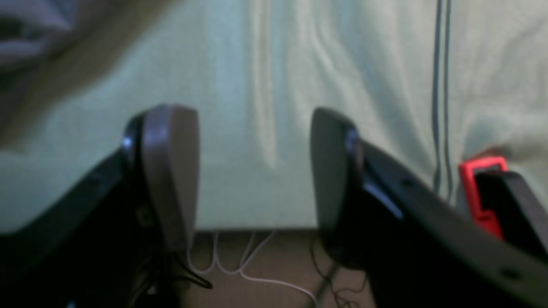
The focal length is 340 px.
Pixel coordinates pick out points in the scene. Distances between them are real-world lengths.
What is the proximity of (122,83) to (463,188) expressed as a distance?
23.7 centimetres

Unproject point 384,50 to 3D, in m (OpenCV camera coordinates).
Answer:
(0.075, -0.071, 0.238)

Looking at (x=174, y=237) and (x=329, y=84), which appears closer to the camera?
(x=174, y=237)

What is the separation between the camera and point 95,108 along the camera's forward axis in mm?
207

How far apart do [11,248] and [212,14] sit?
19.9 cm

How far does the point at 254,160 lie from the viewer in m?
0.22

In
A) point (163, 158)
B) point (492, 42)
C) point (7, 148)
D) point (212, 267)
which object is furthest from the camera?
point (212, 267)

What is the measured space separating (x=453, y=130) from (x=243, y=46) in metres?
0.15

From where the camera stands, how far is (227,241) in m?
0.92

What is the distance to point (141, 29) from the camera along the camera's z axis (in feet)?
0.71

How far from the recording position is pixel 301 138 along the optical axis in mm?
224

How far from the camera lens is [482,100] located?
24.6 cm

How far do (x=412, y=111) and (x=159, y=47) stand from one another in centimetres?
17.5

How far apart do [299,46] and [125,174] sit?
0.18 metres

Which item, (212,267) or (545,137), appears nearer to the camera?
(545,137)

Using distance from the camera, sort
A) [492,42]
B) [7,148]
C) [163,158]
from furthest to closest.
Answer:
[492,42] > [7,148] > [163,158]

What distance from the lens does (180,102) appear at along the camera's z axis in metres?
0.22

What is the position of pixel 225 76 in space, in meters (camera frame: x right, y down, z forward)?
(-0.033, -0.051, 0.221)

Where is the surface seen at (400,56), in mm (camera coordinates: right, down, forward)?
(87, -67, 240)

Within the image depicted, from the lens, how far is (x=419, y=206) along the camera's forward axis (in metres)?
0.07

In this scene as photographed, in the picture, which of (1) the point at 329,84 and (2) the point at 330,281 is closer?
(1) the point at 329,84

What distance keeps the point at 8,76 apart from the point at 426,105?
10.66 inches

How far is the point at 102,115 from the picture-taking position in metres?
0.21
